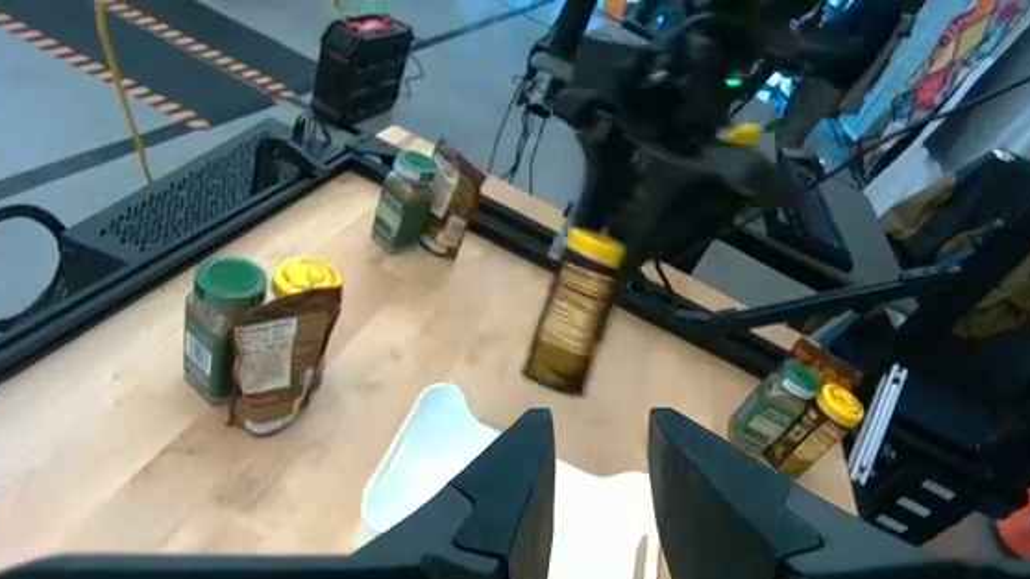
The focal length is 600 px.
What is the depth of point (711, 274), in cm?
107.5
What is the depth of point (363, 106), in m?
2.630
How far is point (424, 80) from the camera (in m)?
3.243
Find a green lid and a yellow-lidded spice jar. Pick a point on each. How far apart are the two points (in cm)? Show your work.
Green lid: pixel (232, 278), depth ≈ 40.4 cm
Yellow-lidded spice jar: pixel (568, 332), depth ≈ 41.0 cm
Offset across the image ≈ 23.1 cm
Depth offset = 41.0 − 40.4 = 0.6 cm
Distance = √(offset across the image² + depth offset²) = √(23.1² + 0.6²) = 23.1 cm
